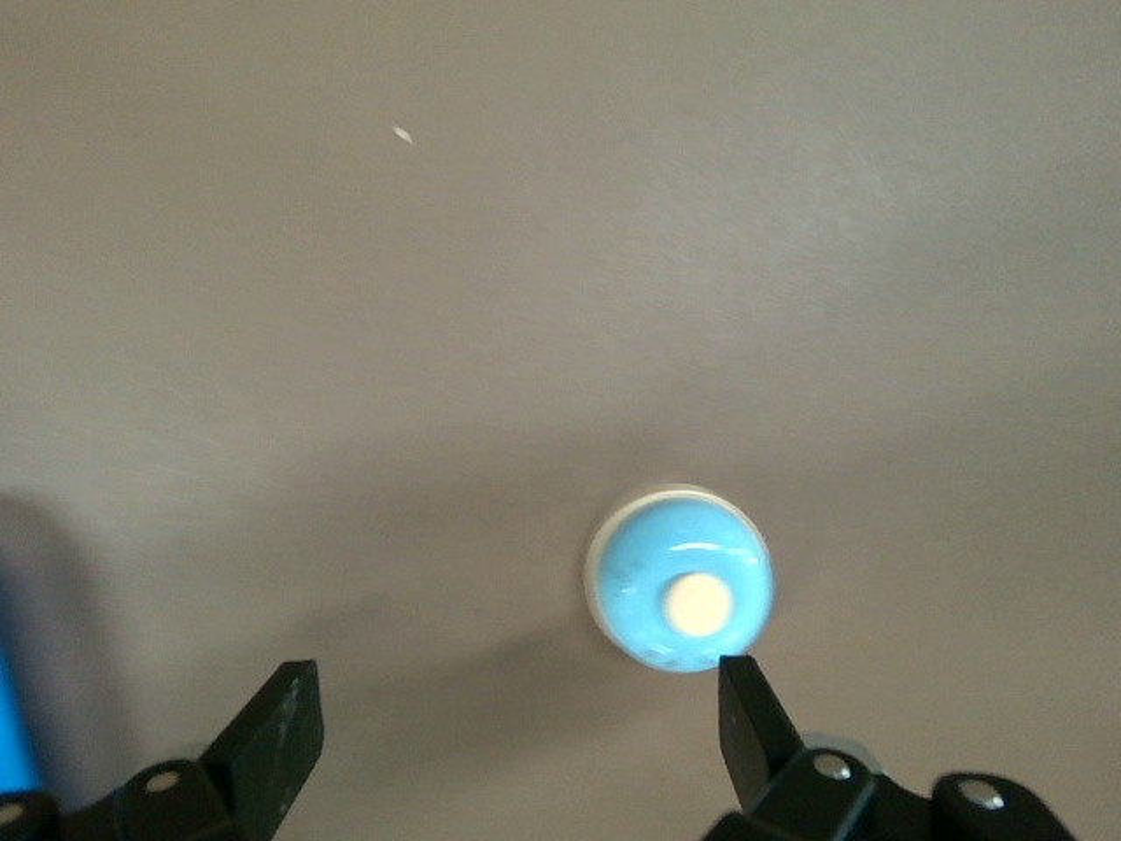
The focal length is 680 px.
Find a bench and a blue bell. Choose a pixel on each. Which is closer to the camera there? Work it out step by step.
Bench: pixel (528, 265), depth ≈ 24.6 cm
Blue bell: pixel (678, 601), depth ≈ 21.5 cm
Depths: 21.5 < 24.6
Closer: blue bell
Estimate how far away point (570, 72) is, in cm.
24.1
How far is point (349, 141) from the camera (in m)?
0.242
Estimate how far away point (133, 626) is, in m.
0.254
